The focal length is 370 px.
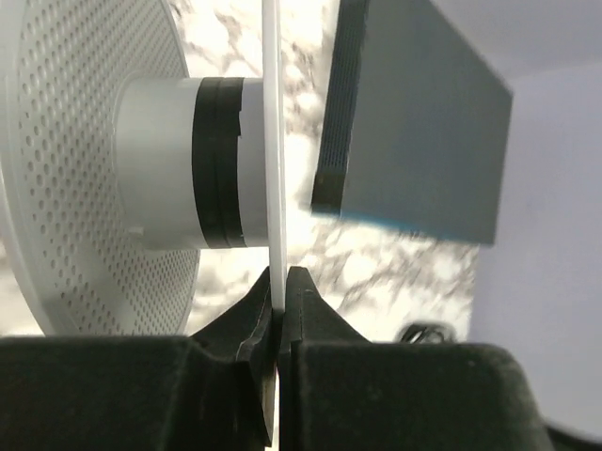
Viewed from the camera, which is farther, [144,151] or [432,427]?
[144,151]

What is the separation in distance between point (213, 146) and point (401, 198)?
0.35 meters

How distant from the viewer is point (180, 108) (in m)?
0.13

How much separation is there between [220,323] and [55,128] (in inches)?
2.74

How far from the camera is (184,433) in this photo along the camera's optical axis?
0.03 metres

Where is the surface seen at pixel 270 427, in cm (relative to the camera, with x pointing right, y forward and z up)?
(-0.7, 7.7, -4.1)

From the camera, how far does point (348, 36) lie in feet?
1.29

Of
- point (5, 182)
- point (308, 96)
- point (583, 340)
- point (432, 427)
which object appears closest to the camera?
point (432, 427)

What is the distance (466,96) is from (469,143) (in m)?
0.07

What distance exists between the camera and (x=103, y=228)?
0.12 m

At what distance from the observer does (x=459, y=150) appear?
550mm

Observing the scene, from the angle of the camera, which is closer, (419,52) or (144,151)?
(144,151)

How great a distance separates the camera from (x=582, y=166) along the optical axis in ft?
2.16

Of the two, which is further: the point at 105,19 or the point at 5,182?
the point at 105,19

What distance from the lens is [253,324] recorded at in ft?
0.28

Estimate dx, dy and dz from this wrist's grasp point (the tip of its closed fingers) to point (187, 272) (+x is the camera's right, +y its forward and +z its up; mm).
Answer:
(-54, 41, -3)

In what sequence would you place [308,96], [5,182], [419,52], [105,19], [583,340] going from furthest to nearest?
[583,340] > [419,52] > [308,96] > [105,19] > [5,182]

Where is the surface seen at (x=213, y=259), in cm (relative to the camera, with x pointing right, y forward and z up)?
(-8.0, 32.9, -2.7)

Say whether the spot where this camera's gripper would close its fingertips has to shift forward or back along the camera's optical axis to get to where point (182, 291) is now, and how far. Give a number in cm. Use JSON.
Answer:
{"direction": "forward", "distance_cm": 3.4}

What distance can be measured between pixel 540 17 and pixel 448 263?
400mm

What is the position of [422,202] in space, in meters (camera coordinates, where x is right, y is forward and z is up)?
(0.158, 0.489, 0.037)

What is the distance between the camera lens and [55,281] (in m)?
0.10

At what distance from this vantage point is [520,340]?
71.0 cm

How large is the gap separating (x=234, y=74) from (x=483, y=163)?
468 millimetres

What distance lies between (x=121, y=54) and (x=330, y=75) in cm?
31.5

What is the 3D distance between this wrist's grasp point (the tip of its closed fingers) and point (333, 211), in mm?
236

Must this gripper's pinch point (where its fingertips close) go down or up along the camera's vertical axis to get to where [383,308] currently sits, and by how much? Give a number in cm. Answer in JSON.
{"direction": "down", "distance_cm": 9.3}
